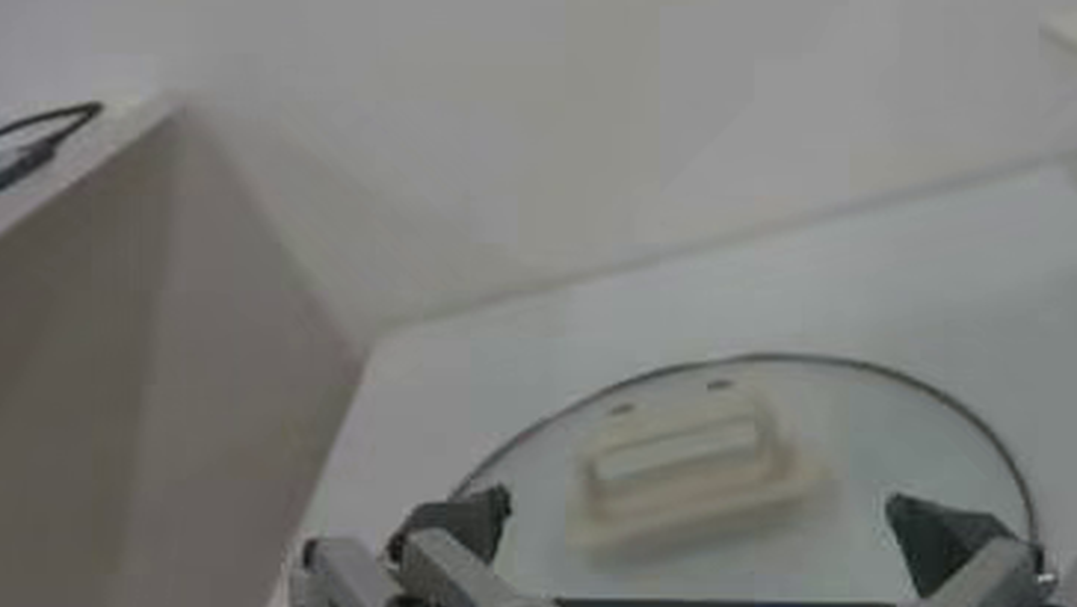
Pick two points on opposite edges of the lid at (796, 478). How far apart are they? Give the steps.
Actual span ≈ 26.9 cm
Endpoints: (468, 478), (1019, 478)
Span in the image = 1019 − 468 = 551 px
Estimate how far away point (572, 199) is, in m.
0.67
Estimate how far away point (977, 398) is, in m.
0.47
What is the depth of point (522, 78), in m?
0.63
